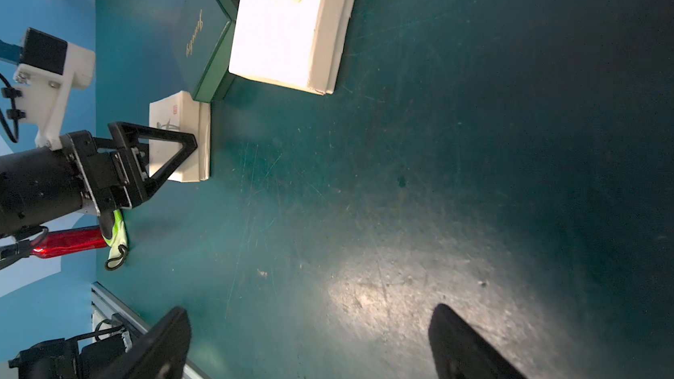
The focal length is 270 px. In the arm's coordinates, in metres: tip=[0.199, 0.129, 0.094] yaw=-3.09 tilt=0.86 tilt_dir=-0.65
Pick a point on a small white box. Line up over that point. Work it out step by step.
Small white box: at (181, 114)
Spot straight below the gripper: (400, 274)
Error right in the picture ≈ -0.210 m
Error up in the picture ≈ 0.117 m
Picture right, in the arm's axes = (cos(yaw), sin(yaw)) = (cos(-3.09), sin(-3.09)) = (-0.999, -0.052)
Picture up, in the arm's axes = (-sin(yaw), cos(yaw)) = (0.052, -0.999)
Move = error right × picture right + error up × picture up = -0.210 × (-0.999, -0.052) + 0.117 × (0.052, -0.999) = (0.216, -0.106) m
Target = tip + move = (0.199, 0.129) + (0.216, -0.106) = (0.415, 0.023) m
Distance to move = √(0.216² + (-0.106)²) = 0.241 m
Lined up before moving (within 0.02 m)? 0.241 ≥ 0.02, so no
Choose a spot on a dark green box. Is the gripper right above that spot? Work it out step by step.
Dark green box: at (205, 27)
Spot straight below the gripper: (400, 274)
Error right in the picture ≈ -0.161 m
Error up in the picture ≈ 0.184 m
Picture right, in the arm's axes = (cos(yaw), sin(yaw)) = (cos(-3.09), sin(-3.09)) = (-0.999, -0.052)
Picture up, in the arm's axes = (-sin(yaw), cos(yaw)) = (0.052, -0.999)
Move = error right × picture right + error up × picture up = -0.161 × (-0.999, -0.052) + 0.184 × (0.052, -0.999) = (0.170, -0.175) m
Target = tip + move = (0.199, 0.129) + (0.170, -0.175) = (0.369, -0.046) m
Distance to move = √(0.170² + (-0.175)²) = 0.244 m
Lined up (within 0.02 m)? 0.244 ≥ 0.02, so no
